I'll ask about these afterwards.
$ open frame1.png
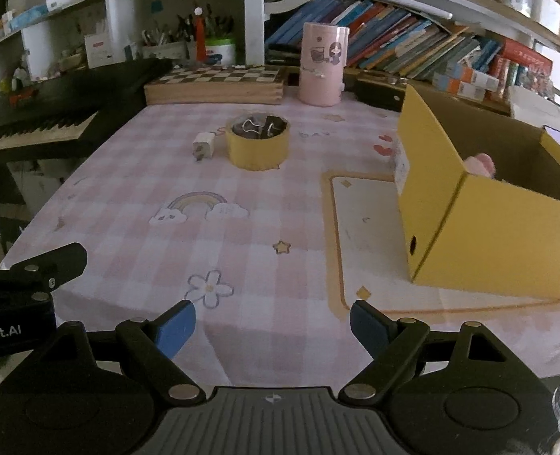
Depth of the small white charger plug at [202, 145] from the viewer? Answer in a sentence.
The depth is 374 millimetres.
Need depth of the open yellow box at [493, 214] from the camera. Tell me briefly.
Around 181 millimetres.
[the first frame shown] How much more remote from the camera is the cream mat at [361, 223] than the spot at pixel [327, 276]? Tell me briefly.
50 millimetres farther.
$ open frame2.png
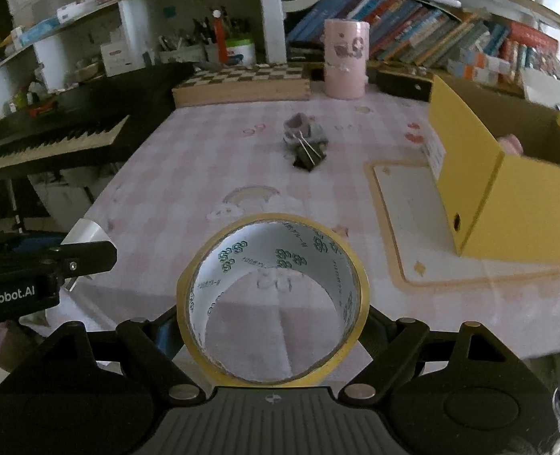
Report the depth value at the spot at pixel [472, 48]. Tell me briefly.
Somewhere near 583 millimetres.
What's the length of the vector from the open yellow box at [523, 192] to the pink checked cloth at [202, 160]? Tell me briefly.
Around 392 millimetres.
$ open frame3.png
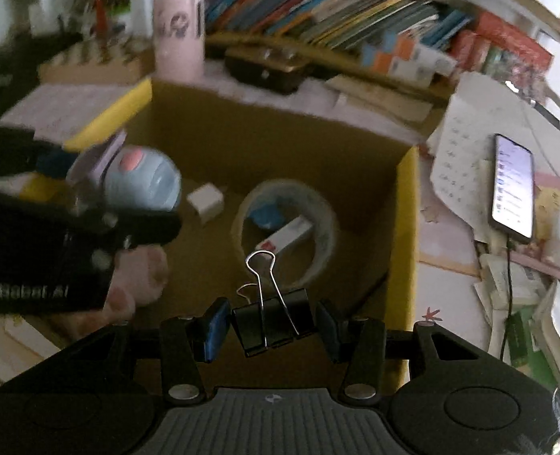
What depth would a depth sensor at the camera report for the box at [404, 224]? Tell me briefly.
Roughly 172 millimetres from the viewpoint.
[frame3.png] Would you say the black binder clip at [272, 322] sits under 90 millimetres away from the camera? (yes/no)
No
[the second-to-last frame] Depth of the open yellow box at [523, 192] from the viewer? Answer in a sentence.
The camera is 189 millimetres from the open yellow box at [523, 192].
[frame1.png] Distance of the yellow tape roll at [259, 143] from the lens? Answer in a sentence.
Its depth is about 348 millimetres.
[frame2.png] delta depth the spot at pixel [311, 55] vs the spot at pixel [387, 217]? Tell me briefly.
351 millimetres more distance.
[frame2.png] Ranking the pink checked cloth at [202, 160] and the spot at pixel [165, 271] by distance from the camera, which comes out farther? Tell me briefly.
Looks like the pink checked cloth at [202, 160].
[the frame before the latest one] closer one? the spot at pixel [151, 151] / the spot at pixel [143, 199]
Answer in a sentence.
The spot at pixel [143, 199] is in front.
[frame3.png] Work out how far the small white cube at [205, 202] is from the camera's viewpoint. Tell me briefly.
271 millimetres from the camera.
